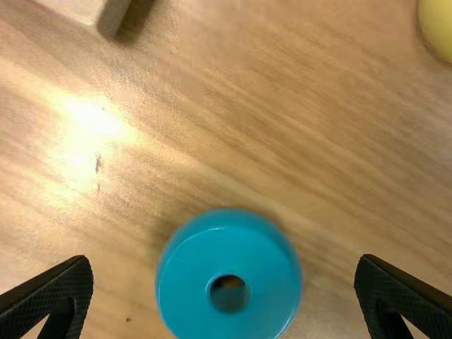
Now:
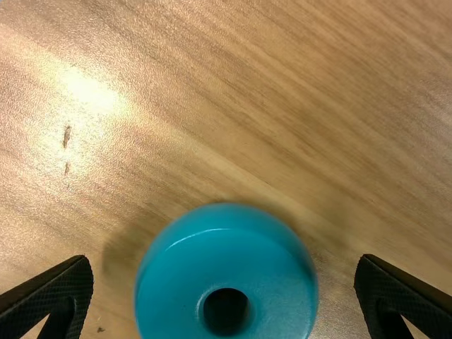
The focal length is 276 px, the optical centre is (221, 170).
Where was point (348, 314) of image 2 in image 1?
[332, 297]
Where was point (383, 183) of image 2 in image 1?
[349, 187]
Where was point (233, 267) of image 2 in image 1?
[231, 256]
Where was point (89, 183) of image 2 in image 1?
[116, 199]
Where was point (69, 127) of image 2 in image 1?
[100, 157]
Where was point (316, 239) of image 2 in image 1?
[299, 235]
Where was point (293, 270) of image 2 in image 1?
[277, 257]
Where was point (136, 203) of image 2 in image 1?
[153, 213]
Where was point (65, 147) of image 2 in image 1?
[97, 172]
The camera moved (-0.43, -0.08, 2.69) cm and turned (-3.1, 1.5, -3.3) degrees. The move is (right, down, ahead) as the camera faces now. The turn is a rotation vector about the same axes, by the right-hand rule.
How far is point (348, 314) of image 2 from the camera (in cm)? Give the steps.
Same point in image 1: (332, 297)
Lens distortion: small
Corrected for the turn = (332, 297) rotated by (3.1, -1.5, 3.3) degrees = (314, 284)
Disparity in x = 314 - 348 = -34 px
Pixels from centre = 314 - 221 = 93 px
Depth = (focal length * move right - pixels from centre * move ahead) / disparity = (276 * (-0.43) - 93 * 2.69) / (-34) = (-118.68 - 250.17) / (-34) = -368.85 / (-34) = 10.8 cm
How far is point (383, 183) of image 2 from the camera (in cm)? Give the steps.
Same point in image 1: (349, 187)
Lens distortion: small
Corrected for the turn = (349, 187) rotated by (3.1, -1.5, 3.3) degrees = (339, 179)
Disparity in x = 339 - 383 = -44 px
Pixels from centre = 339 - 221 = 118 px
Depth = (focal length * move right - pixels from centre * move ahead) / disparity = (276 * (-0.43) - 118 * 2.69) / (-44) = (-118.68 - 317.42) / (-44) = -436.1 / (-44) = 9.9 cm
